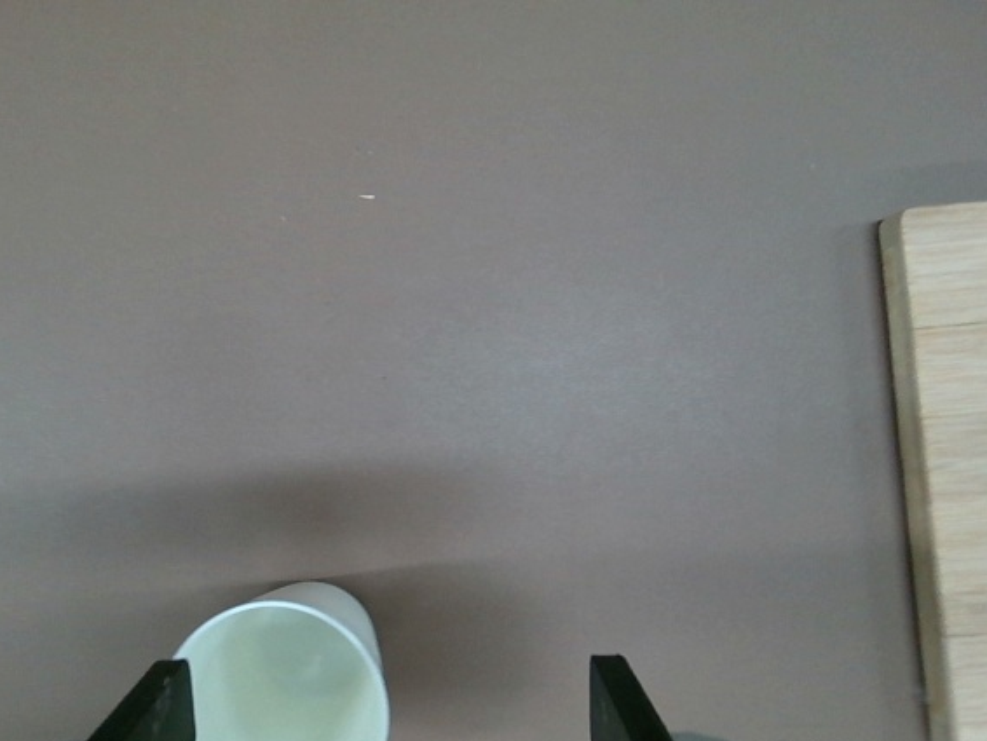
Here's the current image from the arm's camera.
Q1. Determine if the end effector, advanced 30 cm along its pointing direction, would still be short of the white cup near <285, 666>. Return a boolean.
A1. false

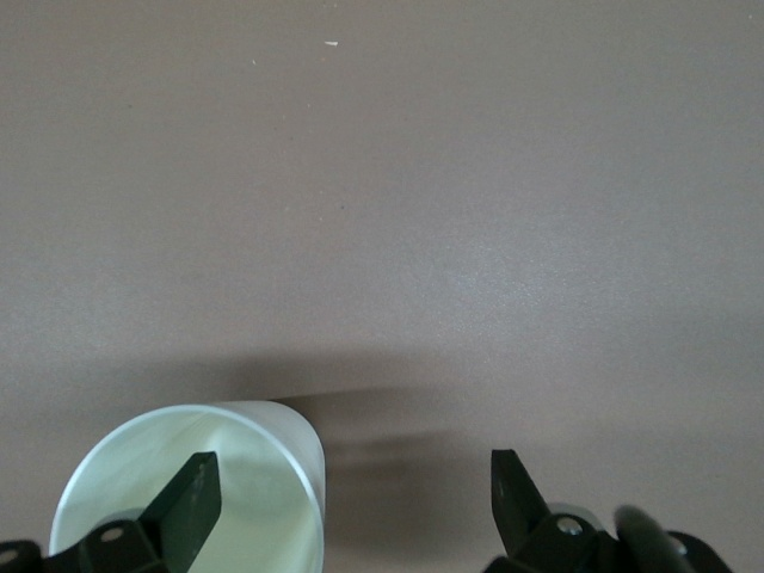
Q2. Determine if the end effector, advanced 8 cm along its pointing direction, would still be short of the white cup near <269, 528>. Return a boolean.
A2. false

